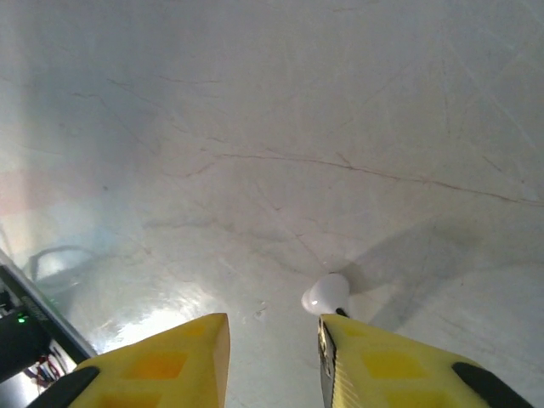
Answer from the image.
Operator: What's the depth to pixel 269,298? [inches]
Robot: Estimated at 6.5 inches.
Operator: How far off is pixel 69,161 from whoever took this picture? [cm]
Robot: Pixel 69,161 sits about 24.5 centimeters away.
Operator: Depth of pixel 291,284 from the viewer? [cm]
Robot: Depth: 15.6 centimeters.
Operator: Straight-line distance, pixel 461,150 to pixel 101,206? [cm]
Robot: Roughly 22.2 centimeters in a straight line.
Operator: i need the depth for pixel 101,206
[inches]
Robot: It's roughly 9.2 inches from the lens.
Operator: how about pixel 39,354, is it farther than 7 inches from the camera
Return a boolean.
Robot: true
